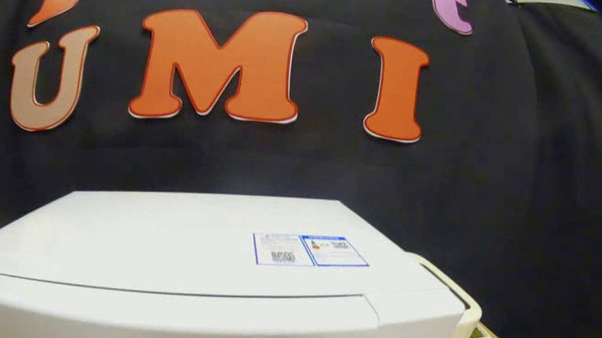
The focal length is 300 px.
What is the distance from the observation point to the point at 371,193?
67.3 cm

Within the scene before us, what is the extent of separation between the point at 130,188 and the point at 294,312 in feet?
1.877

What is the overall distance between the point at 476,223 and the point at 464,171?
18.8cm

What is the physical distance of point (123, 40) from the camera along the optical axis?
0.523 meters

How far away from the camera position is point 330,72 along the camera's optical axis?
24.21 inches

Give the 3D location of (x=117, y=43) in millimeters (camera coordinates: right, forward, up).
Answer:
(-379, 521, 360)

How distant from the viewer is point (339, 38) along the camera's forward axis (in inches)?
23.96

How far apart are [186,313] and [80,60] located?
70.6cm

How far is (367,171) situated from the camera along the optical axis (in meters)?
0.663

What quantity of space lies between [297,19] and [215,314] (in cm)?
65.5

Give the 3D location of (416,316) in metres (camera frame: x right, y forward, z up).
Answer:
(0.071, 0.144, -0.093)

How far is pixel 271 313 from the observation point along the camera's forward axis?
0.133m

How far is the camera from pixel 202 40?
1.820ft

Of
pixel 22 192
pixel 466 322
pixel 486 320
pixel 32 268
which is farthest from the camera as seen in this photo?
pixel 486 320

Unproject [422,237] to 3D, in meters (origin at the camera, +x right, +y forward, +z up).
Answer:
(0.323, 0.718, -0.187)

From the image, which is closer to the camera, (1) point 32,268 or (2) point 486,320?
(1) point 32,268

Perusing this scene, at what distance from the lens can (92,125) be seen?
53.9 cm

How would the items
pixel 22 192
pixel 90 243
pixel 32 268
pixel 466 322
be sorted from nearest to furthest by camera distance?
1. pixel 32 268
2. pixel 90 243
3. pixel 466 322
4. pixel 22 192

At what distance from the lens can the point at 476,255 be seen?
2.513ft

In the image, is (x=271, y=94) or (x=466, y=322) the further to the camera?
(x=271, y=94)

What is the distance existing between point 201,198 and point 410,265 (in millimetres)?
258

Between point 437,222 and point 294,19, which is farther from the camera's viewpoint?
point 437,222

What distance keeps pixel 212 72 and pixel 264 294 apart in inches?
21.62
